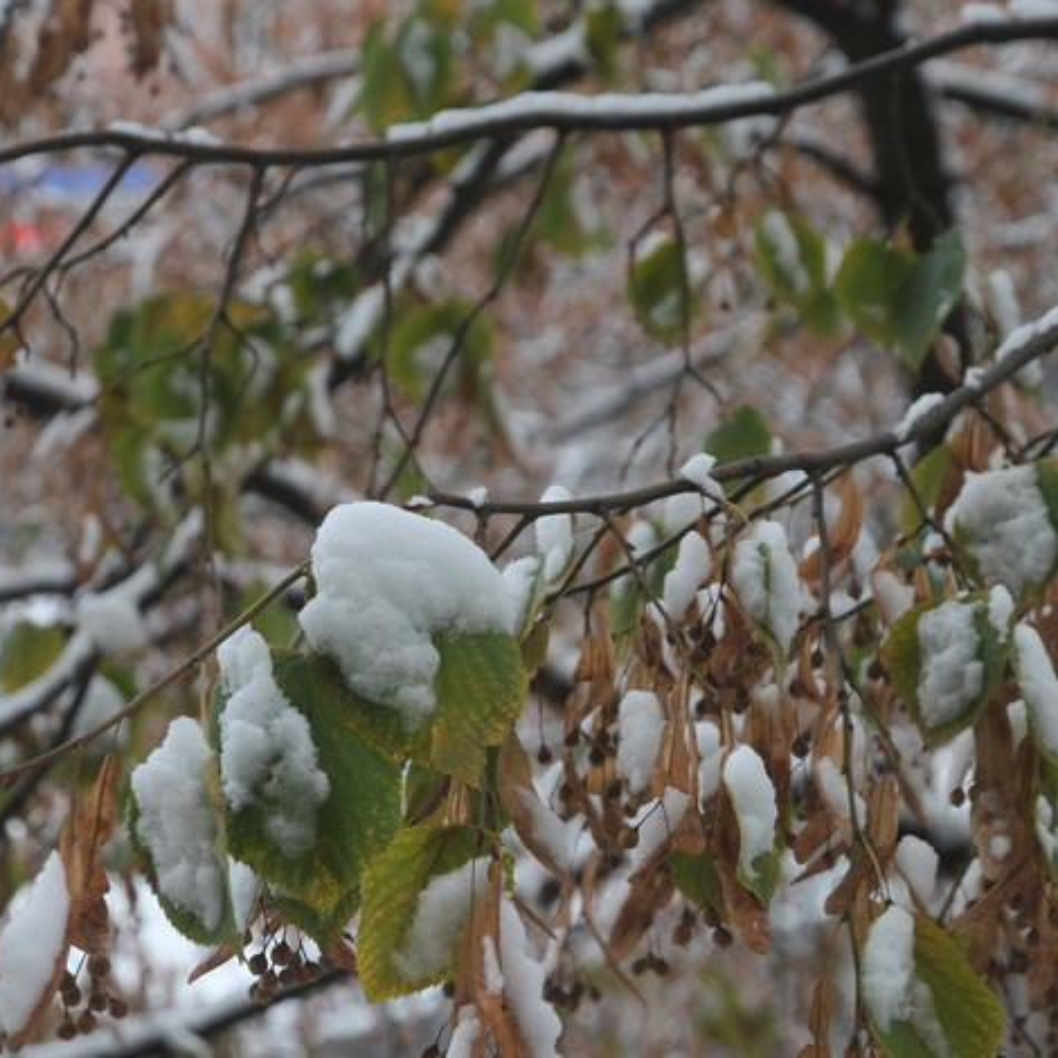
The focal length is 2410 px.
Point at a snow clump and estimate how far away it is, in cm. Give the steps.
Position in the image: (397, 599)
Endpoints: (368, 503), (431, 712)
Apparent size = sqrt((431 - 368)^2 + (712 - 503)^2) = 218 px
Physical size: about 5.2 cm
Distance = focal length * physical size / apparent size = 2410 * 5.2 / 218 = 57.5 cm
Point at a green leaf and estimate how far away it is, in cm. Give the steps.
Position in the image: (341, 809)
Endpoints: (314, 662), (320, 915)
Apparent size = sqrt((320 - 314)^2 + (915 - 662)^2) = 253 px
Physical size: about 6.0 cm
Distance = focal length * physical size / apparent size = 2410 * 6.0 / 253 = 57.2 cm
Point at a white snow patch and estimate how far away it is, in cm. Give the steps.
Position in the image: (266, 748)
Endpoints: (235, 633), (298, 854)
Apparent size = sqrt((298 - 235)^2 + (854 - 633)^2) = 230 px
Physical size: about 5.4 cm
Distance = focal length * physical size / apparent size = 2410 * 5.4 / 230 = 56.6 cm
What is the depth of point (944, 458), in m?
0.775
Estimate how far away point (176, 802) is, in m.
0.581
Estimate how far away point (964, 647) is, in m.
0.620
